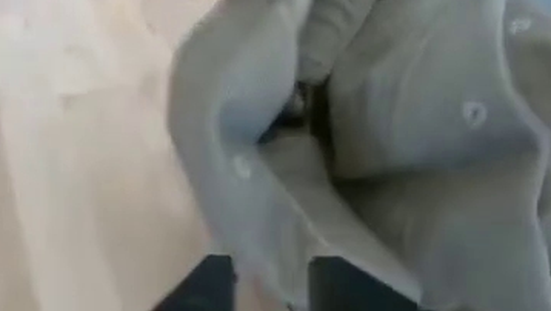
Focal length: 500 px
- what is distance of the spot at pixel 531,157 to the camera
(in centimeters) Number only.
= 16.6
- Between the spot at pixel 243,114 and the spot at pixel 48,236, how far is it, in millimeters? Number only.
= 222
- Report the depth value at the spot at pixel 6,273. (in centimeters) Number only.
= 29.6
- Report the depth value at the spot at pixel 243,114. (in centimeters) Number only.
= 15.5
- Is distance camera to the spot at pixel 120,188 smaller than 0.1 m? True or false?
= False
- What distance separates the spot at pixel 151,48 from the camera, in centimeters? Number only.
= 41.0
